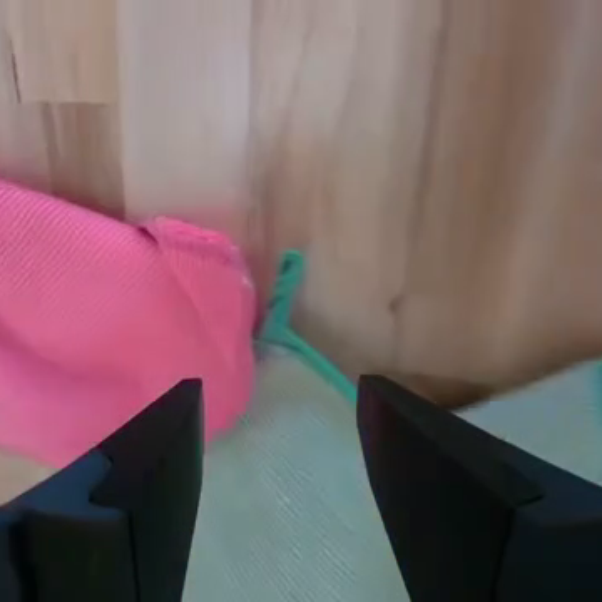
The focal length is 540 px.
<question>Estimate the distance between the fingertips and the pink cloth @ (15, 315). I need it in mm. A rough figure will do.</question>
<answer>129 mm</answer>
